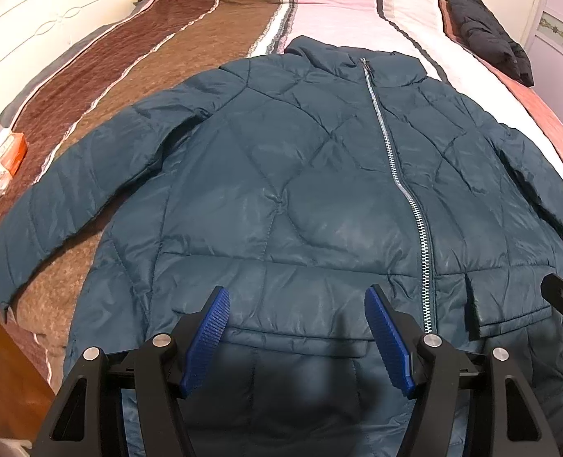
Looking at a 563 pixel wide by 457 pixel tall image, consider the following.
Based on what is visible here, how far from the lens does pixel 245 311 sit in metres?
0.15

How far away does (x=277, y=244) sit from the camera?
174 mm

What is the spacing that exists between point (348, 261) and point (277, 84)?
0.25m

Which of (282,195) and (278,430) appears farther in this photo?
(282,195)

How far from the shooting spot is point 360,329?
0.14 metres

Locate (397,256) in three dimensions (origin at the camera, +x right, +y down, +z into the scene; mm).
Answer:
(81, 20, 164)

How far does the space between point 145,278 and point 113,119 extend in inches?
9.53

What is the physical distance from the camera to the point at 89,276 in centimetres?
16.4

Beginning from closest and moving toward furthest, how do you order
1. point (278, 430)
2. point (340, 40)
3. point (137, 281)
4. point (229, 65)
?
point (278, 430) < point (137, 281) < point (229, 65) < point (340, 40)

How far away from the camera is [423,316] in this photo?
0.15m

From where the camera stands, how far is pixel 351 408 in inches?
5.00

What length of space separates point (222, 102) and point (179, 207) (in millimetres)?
149

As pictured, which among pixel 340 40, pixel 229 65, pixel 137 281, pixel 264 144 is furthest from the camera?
pixel 340 40

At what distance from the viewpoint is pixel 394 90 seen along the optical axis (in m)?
0.31

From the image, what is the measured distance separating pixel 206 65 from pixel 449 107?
1.370 ft

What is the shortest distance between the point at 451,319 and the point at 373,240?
86mm

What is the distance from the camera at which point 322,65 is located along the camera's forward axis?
1.036 ft

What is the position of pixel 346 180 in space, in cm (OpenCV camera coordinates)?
(5.2, -3.9, 19.9)

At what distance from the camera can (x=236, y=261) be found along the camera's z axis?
6.60 inches

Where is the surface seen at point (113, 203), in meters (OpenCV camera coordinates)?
(-0.167, -0.024, 0.213)

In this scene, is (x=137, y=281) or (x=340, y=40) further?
(x=340, y=40)

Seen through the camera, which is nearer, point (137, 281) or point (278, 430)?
point (278, 430)

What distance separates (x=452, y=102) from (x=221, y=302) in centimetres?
43.1
